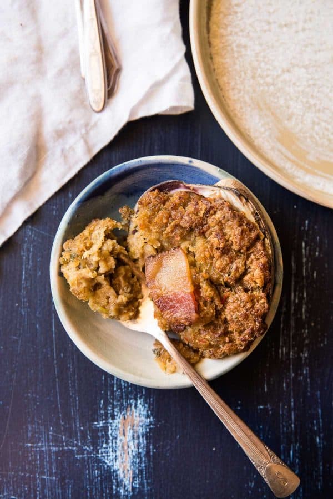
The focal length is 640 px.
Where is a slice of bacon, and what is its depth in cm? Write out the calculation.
Position in the image: (172, 288)
Edge pixels: (161, 252), (183, 327)
Size in the image = sqrt((183 - 161)^2 + (327 - 252)^2) = 78 px
True size: about 4.0 cm
Depth = focal length * true size / size in the image = 640 * 4.0 / 78 = 32.8 cm
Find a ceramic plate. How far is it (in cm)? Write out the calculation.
Position in the image: (110, 332)
Edge pixels: (131, 382), (135, 161)
Size in the image = sqrt((135 - 131)^2 + (382 - 161)^2) = 221 px
True size: about 11.9 cm
Depth = focal length * true size / size in the image = 640 * 11.9 / 221 = 34.5 cm
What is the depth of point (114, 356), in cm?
34.8
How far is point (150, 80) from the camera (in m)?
0.367
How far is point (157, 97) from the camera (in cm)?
37.1
